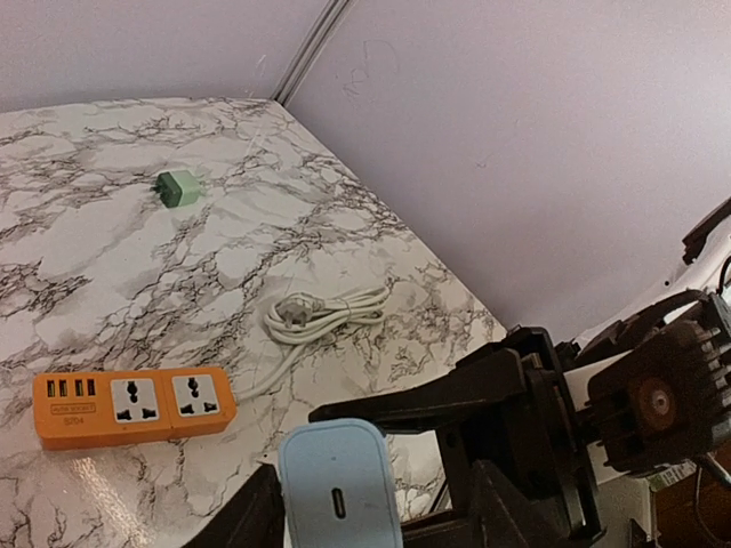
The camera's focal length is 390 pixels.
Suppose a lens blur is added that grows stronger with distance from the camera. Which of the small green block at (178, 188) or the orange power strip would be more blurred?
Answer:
the small green block
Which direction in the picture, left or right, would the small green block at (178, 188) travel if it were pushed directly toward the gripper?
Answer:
right
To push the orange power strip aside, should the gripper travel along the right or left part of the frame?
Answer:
left
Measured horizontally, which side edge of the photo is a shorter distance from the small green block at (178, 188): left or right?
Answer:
left
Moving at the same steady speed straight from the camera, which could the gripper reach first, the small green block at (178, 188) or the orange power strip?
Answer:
the orange power strip
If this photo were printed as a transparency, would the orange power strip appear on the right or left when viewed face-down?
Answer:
right
